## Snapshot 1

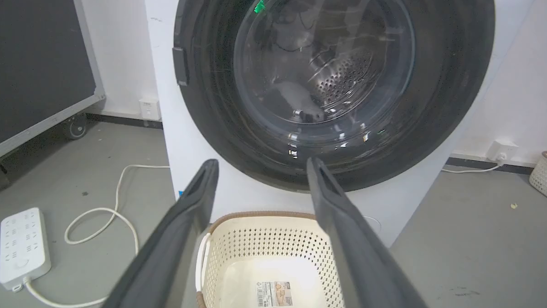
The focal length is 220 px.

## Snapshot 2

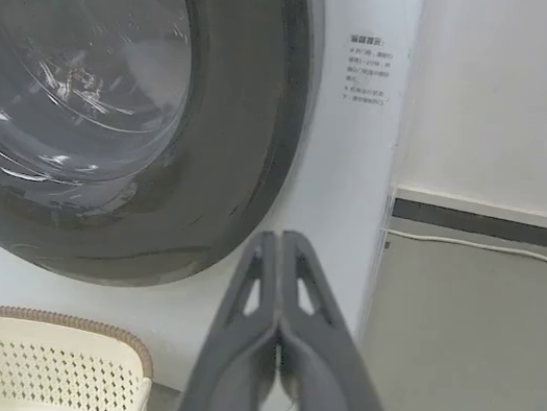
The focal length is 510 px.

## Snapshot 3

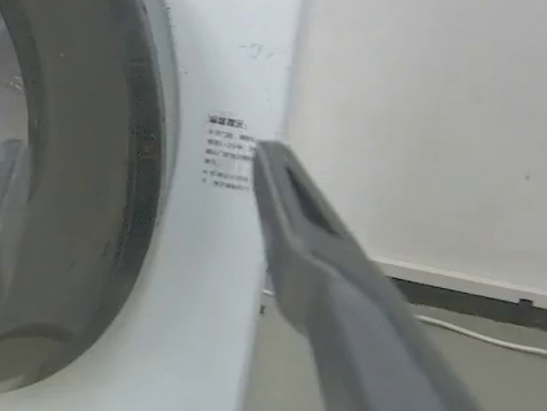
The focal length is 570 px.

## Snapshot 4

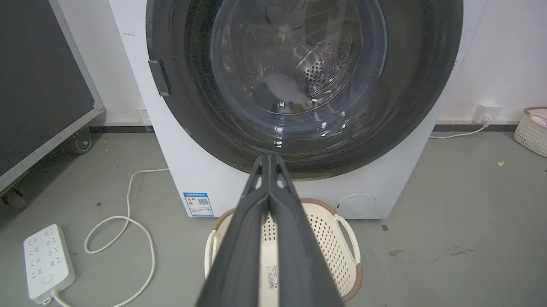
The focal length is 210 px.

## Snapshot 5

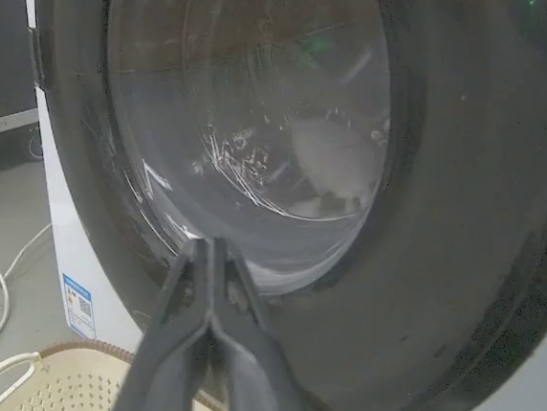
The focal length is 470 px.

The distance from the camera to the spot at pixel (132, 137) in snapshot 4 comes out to 1.104 m.
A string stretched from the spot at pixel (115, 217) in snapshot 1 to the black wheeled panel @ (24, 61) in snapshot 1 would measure 0.619 m.
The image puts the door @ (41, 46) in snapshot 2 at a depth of 0.494 m.
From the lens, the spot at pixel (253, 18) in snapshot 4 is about 0.356 m away.
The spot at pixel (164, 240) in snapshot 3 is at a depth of 0.371 m.
